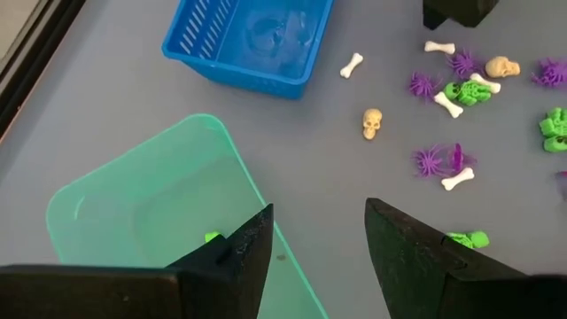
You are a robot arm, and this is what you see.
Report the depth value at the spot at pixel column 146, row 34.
It's 282 millimetres away.
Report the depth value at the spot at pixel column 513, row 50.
It's 246 millimetres away.
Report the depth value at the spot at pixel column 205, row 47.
It's 251 millimetres away.
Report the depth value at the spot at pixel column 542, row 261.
It's 208 millimetres away.
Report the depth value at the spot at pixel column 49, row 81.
It's 278 millimetres away.
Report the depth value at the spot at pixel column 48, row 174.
It's 256 millimetres away.
